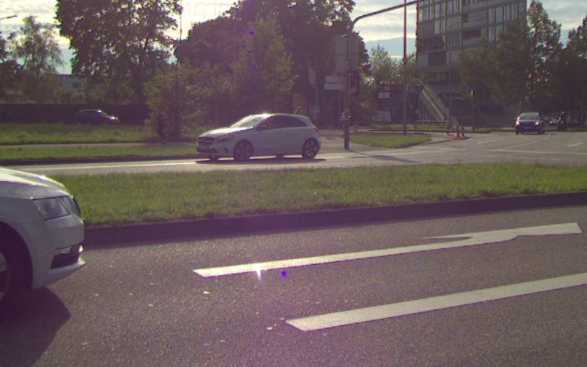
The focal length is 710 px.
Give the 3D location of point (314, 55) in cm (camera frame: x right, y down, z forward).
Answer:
(211, -1279, 7273)

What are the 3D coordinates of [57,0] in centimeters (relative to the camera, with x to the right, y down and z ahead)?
(-2590, -1921, 7487)

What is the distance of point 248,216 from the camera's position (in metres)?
8.03

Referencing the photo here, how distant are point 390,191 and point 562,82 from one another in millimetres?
71231

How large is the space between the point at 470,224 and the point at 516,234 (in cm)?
52

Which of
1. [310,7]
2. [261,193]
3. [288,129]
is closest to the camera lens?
[261,193]

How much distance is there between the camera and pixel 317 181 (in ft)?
35.0

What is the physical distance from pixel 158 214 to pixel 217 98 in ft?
95.0

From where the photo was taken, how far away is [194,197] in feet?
28.4

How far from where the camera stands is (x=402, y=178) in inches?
453

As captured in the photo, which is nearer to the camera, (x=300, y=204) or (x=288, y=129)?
(x=300, y=204)

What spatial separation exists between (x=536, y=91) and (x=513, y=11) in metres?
8.85

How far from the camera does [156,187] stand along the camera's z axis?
31.7 feet

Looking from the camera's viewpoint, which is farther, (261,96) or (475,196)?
(261,96)

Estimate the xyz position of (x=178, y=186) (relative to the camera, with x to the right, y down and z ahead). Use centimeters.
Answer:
(-160, 2, 985)

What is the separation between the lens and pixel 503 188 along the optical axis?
1055 cm

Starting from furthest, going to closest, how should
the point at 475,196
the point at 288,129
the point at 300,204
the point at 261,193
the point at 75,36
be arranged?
the point at 75,36
the point at 288,129
the point at 475,196
the point at 261,193
the point at 300,204

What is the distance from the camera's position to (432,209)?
9419 millimetres

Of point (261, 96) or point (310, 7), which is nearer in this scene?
point (261, 96)

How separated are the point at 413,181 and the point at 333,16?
195 ft

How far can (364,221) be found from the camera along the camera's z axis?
332 inches

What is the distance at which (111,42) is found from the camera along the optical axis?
239ft

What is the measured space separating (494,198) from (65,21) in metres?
72.2
